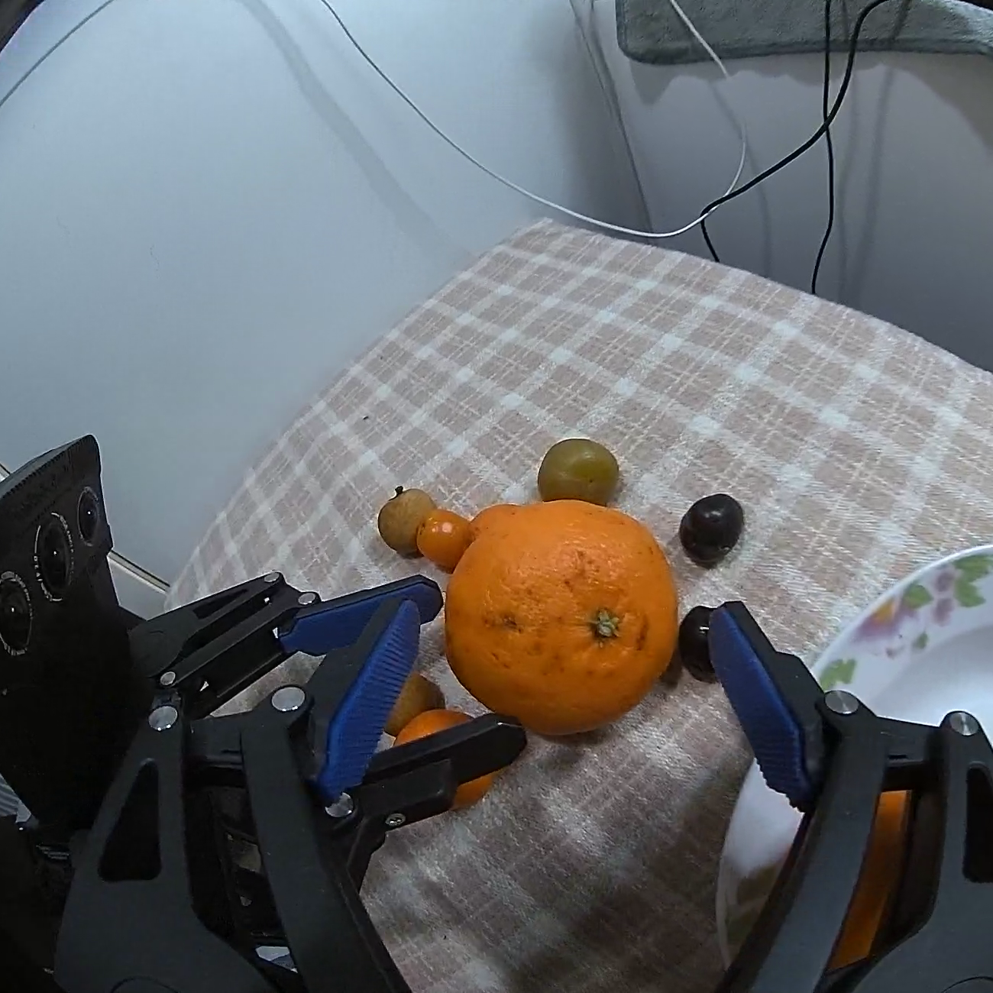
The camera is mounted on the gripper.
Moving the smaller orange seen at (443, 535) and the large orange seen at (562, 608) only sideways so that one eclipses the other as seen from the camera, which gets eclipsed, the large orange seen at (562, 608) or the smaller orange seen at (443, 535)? The smaller orange.
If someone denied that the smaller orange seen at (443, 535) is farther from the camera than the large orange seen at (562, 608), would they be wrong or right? Wrong.
